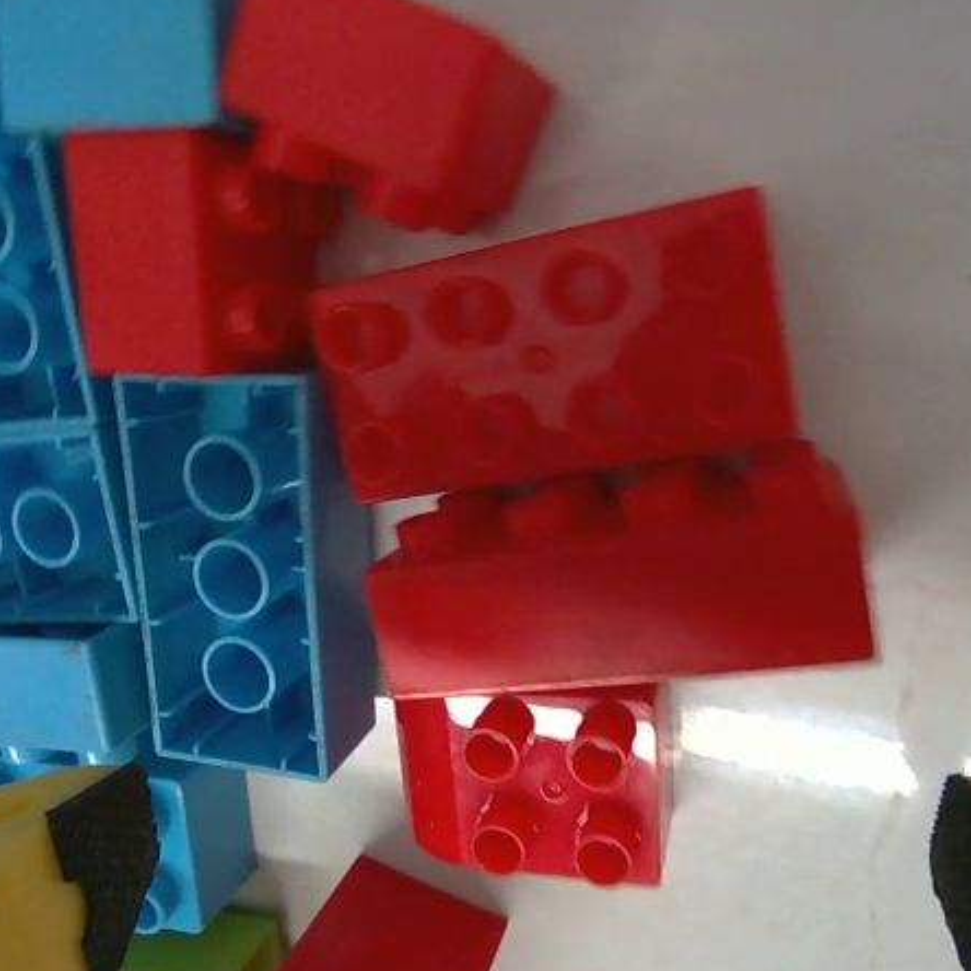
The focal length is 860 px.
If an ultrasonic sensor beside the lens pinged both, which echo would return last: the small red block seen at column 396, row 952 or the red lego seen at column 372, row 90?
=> the small red block
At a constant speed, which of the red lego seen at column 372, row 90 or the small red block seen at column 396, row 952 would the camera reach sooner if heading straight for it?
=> the red lego
